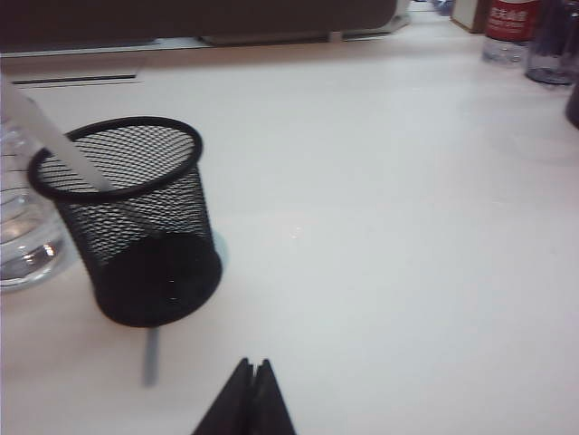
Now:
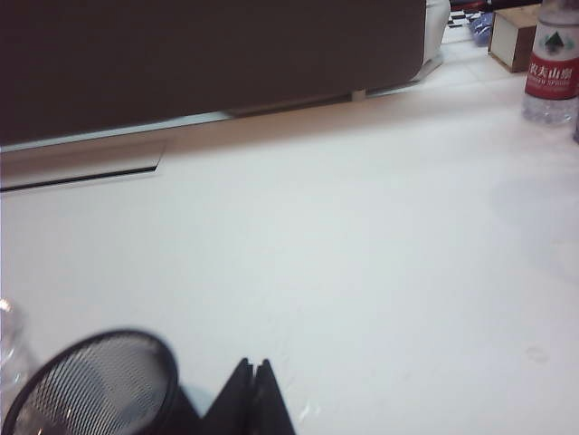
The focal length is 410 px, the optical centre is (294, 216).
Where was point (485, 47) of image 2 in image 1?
[447, 16]
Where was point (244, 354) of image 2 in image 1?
[242, 199]
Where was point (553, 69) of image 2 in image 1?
[511, 11]
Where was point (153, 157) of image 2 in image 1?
[131, 69]
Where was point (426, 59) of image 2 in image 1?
[397, 13]
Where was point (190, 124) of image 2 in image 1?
[169, 49]
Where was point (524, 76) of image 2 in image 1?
[482, 35]
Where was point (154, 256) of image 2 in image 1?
hidden
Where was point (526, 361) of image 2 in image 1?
[495, 202]
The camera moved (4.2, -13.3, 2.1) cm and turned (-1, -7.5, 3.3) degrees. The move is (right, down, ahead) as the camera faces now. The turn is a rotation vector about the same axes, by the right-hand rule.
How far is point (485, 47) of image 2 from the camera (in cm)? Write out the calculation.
Match in image 1: (447, 16)
Lens distortion: small
With the camera's turn undone = (447, 16) rotated by (1, 7.5, -3.3) degrees = (500, -16)
Disparity in y = -16 - 47 = -63 px
Pixels from centre = -16 - 216 = -232 px
Depth = (focal length * move down - pixels from centre * move ahead) / disparity = (410 * (-13.3) - (-232) * 2.1) / (-63) = (-5453 - (-487.2)) / (-63) = -4965.8 / (-63) = 78.8 cm
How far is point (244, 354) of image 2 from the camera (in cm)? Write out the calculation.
Match in image 1: (242, 199)
Lens distortion: small
With the camera's turn undone = (242, 199) rotated by (1, 7.5, -3.3) degrees = (295, 193)
Disparity in y = 193 - 354 = -161 px
Pixels from centre = 193 - 216 = -23 px
Depth = (focal length * move down - pixels from centre * move ahead) / disparity = (410 * (-13.3) - (-23) * 2.1) / (-161) = (-5453 - (-48.3)) / (-161) = -5404.7 / (-161) = 33.6 cm
